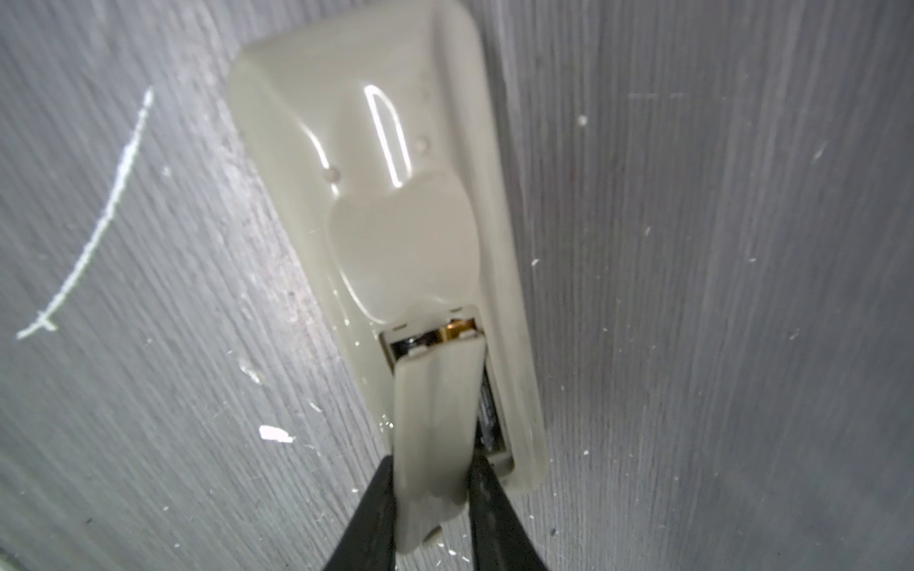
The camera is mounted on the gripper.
Find: distance between gripper tips and the beige battery cover located at (x=434, y=405). -> 30 millimeters
Find the distance between the batteries located at (x=487, y=410) and the camera. -> 88 millimeters
hmm, the batteries located at (x=487, y=410)... left of my hand or right? -> right
